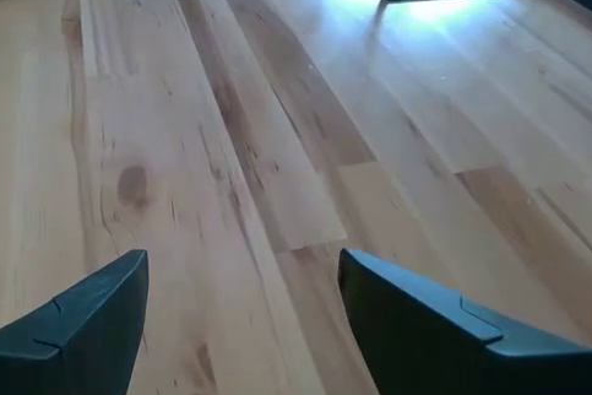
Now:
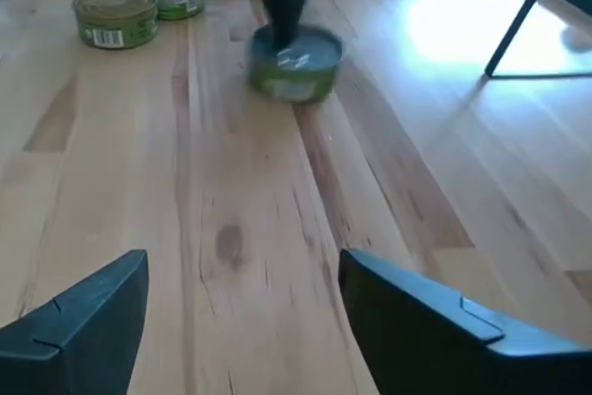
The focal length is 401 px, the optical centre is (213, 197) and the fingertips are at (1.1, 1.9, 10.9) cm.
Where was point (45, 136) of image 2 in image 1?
out of view
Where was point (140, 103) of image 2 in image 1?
[26, 49]
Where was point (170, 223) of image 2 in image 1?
[66, 172]
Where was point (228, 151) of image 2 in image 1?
[129, 91]
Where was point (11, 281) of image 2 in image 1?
out of view
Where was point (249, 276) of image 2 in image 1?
[155, 215]
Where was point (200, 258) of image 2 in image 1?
[101, 203]
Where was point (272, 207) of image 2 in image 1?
[177, 144]
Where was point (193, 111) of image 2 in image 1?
[87, 53]
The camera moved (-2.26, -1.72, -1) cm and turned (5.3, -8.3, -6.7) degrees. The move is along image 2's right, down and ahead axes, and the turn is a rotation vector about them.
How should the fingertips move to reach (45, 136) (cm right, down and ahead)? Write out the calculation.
In image 1: out of view, so can't triangulate
Depth by eye ~ 30.6 cm
Right of the camera = (x - centre x) * depth / focal length = (45 - 213) * 30.6 / 401 = -12.8 cm
Down from the camera = (y - centre y) * depth / focal length = (136 - 197) * 30.6 / 401 = -4.7 cm
From the fingertips = (right, down, depth) - fingertips = (-12.8, -4.7, 30.6) - (1.1, 1.9, 10.9) = (-13.9, -6.6, 19.7) cm
Between the fingers? no
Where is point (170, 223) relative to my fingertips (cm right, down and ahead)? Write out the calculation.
In image 1: (66, 172)
Lens distortion: small
With the camera's turn undone = (66, 172) rotated by (-5.3, 8.3, 6.7) degrees = (131, 196)
Parallax in x = 131 - 170 = -39 px
Pixels from centre = 131 - 213 = -82 px
Depth = (focal length * move right - pixels from centre * move ahead) / parallax = (401 * (-2.26) - (-82) * (-1)) / (-39) = (-906.26 - 82) / (-39) = -988.26 / (-39) = 25.3 cm
Right of the camera = (x - centre x) * depth / focal length = (170 - 213) * 25.3 / 401 = -2.7 cm
Down from the camera = (y - centre y) * depth / focal length = (223 - 197) * 25.3 / 401 = 1.6 cm
From the fingertips = (right, down, depth) - fingertips = (-2.7, 1.6, 25.3) - (1.1, 1.9, 10.9) = (-3.8, -0.3, 14.4) cm
Between the fingers? no
